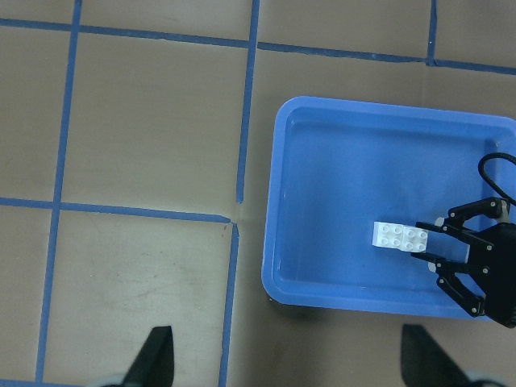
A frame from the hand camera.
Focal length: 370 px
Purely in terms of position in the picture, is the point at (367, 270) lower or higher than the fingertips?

higher

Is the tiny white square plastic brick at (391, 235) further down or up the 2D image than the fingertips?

up

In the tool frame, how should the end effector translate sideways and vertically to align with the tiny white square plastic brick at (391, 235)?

right 15.9 cm, then down 3.1 cm

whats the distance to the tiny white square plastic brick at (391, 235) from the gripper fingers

36.4 cm

